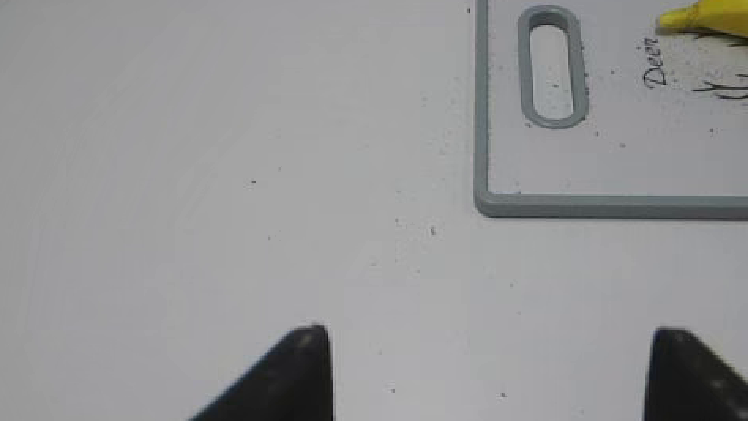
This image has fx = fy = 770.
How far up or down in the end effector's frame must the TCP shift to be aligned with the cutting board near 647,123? Down 5 cm
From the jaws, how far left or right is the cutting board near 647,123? Right 10 cm
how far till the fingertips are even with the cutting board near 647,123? ~34 cm
